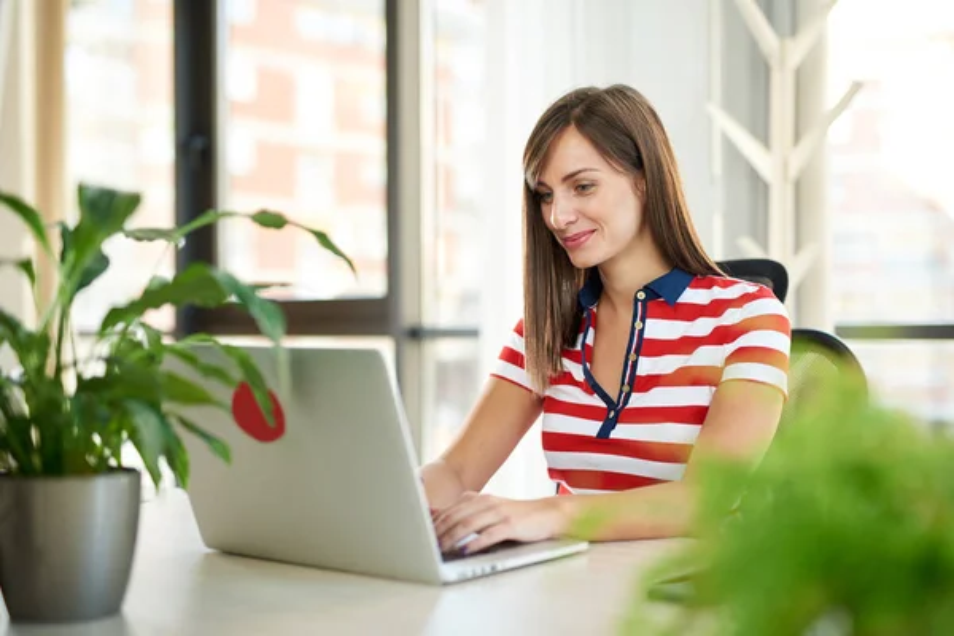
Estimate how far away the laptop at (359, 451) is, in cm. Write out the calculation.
Edge pixels: (187, 485), (587, 546)
Real size ≈ 37.3 cm
Size in pixels = √((587 - 187)² + (546 - 485)²) = 405 px
Focal length ≈ 1220 px
Depth = focal length · real size / size in pixels = 1220 · 37.3 / 405 = 112.4 cm
